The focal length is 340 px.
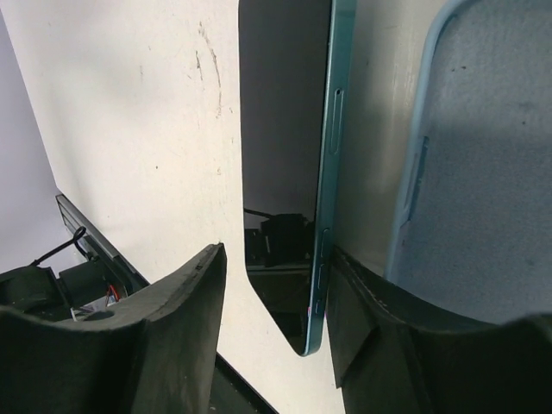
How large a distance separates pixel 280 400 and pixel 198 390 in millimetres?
152

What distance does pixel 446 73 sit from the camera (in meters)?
0.090

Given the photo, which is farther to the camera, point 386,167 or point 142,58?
point 142,58

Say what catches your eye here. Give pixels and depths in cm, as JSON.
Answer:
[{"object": "empty light blue case", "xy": [483, 172], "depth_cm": 9.1}, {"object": "phone", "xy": [285, 129], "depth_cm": 12.5}]

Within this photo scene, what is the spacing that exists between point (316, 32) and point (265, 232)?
0.079m

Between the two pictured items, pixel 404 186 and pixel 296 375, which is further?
pixel 296 375

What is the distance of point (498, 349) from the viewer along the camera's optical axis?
1.54 inches

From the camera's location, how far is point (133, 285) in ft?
1.507

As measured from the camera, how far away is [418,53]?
0.096 meters

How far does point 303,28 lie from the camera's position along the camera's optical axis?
10.7 cm

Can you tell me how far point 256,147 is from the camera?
0.140 metres

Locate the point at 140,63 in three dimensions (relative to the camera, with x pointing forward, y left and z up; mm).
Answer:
(230, 94, 101)

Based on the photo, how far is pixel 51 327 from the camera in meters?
0.037

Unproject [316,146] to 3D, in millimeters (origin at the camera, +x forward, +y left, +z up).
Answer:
(115, -13, 22)

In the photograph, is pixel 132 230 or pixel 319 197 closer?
pixel 319 197

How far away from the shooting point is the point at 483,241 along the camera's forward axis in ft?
0.314

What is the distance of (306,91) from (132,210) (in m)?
0.285

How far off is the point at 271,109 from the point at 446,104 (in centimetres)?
6.1
